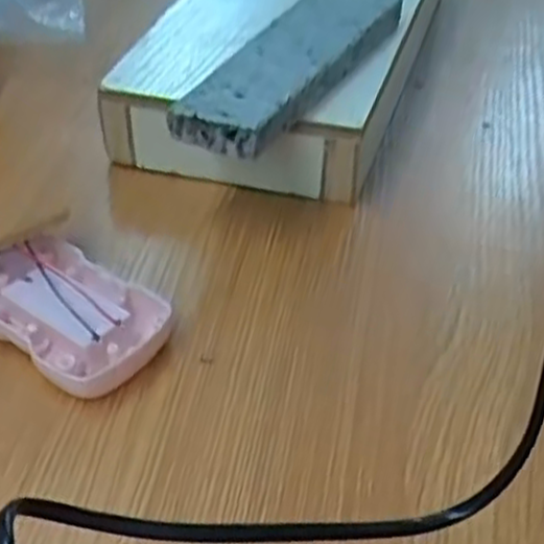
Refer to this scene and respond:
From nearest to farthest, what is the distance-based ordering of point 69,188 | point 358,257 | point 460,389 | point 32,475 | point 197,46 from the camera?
point 32,475, point 460,389, point 358,257, point 197,46, point 69,188

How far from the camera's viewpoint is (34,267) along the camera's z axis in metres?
0.346

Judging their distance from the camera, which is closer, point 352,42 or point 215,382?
point 215,382

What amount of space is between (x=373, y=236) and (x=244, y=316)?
88 millimetres

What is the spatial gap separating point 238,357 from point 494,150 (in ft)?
0.672

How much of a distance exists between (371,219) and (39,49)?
24.1cm

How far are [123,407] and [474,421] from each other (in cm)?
13.2

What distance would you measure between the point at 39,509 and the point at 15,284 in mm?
154

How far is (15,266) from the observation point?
13.76 inches

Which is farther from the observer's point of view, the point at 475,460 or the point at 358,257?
the point at 358,257

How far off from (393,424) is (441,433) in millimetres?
18

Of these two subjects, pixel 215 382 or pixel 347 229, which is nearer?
pixel 215 382

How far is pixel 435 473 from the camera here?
0.290 m

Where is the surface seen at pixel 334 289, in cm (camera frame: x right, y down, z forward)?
(2.8, 0.8, 36.7)

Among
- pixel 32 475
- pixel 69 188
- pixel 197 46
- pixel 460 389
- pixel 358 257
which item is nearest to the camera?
pixel 32 475

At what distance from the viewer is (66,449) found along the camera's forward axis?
294 mm

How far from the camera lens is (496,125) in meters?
0.459

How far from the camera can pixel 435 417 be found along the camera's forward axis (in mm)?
307

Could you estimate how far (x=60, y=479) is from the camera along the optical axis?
28.3 cm

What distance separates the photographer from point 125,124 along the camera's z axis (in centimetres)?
41.7

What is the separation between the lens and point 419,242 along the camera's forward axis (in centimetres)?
40.8

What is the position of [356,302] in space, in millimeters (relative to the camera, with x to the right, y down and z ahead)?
(37, 13, 360)

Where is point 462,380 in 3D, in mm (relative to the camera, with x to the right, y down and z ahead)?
(72, 41, 315)
